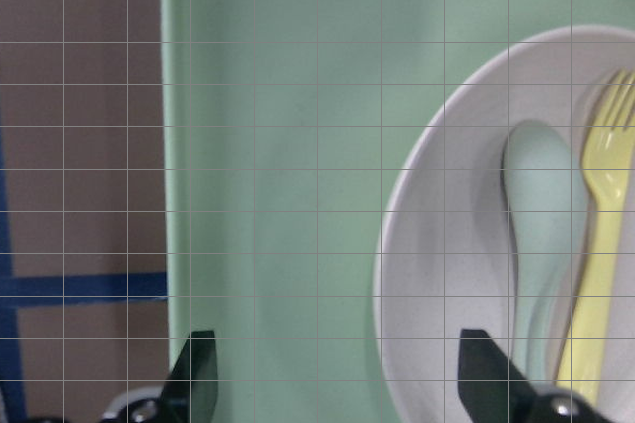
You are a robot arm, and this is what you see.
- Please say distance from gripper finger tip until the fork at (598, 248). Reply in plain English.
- That's about 14.1 centimetres.
